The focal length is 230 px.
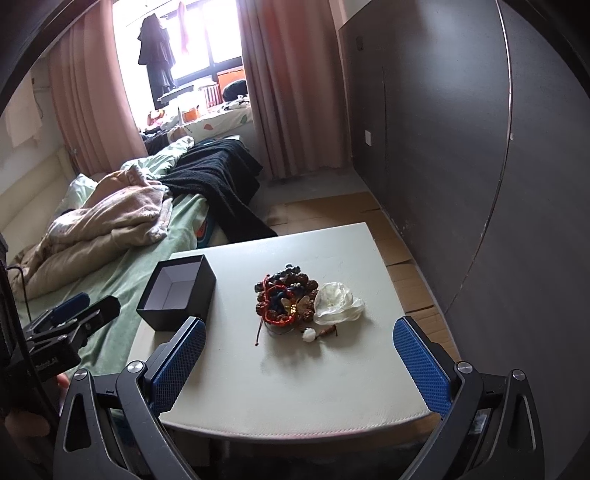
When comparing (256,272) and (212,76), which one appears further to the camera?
(212,76)

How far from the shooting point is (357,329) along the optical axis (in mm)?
276

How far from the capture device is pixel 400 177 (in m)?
0.92

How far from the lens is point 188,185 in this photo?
0.74 metres

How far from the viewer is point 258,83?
3.884 ft

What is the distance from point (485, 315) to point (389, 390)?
477 mm

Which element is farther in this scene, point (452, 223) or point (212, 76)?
point (212, 76)

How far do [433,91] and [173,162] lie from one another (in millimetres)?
1252

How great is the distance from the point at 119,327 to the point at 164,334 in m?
0.14

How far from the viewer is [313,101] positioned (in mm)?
1320

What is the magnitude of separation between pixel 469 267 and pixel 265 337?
0.60 m

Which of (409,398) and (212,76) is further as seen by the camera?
(212,76)

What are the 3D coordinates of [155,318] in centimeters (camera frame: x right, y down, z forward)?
(-21.6, 9.7, 28.6)

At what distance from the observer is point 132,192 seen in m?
0.56

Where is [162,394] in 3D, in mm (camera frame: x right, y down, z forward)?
(-49, 50, 59)

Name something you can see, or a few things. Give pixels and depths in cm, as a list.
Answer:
- white fabric flower [337,303]: 29.7 cm

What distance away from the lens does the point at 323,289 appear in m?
0.32

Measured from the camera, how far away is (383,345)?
0.25 metres
